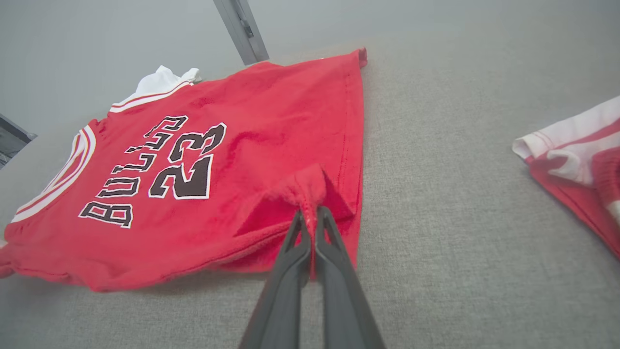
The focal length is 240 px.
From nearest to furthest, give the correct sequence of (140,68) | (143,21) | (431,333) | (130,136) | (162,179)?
(431,333)
(162,179)
(130,136)
(143,21)
(140,68)

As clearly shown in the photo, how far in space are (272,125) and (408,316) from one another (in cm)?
19.0

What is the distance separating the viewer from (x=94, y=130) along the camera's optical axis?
0.34 metres

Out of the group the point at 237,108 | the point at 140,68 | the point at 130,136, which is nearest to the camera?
the point at 237,108

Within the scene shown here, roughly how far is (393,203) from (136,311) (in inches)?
8.22

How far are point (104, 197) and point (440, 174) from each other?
1.056 feet

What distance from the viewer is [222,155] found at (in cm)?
22.1

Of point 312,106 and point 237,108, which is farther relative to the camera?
point 237,108

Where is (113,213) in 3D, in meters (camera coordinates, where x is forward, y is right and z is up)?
(0.231, -0.192, -0.019)

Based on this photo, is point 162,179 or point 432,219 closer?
point 432,219

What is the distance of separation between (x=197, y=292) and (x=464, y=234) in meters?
0.19

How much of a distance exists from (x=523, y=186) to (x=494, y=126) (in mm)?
58

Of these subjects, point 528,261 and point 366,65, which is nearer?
point 528,261

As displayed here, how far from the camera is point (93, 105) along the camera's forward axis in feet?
2.56

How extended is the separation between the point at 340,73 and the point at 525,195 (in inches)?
7.65

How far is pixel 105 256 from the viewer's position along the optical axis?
0.20 metres

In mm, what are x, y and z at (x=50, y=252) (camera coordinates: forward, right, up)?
(220, -249, -57)

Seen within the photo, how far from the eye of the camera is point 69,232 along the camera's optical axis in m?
0.23

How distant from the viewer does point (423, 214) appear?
0.16m

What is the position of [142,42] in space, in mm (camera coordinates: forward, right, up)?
(615, -440, 402)

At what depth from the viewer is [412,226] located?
15.8 cm

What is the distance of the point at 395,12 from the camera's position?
0.54 metres

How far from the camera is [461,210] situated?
6.14 inches
